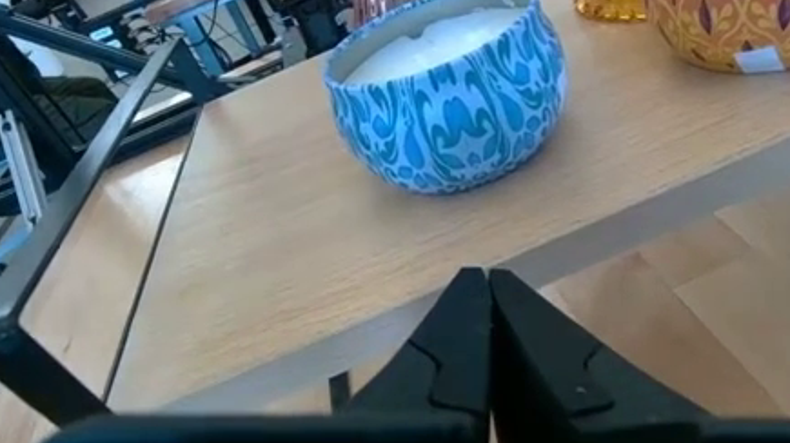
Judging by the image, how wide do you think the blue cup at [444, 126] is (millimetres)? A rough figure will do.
Probably around 57 mm.
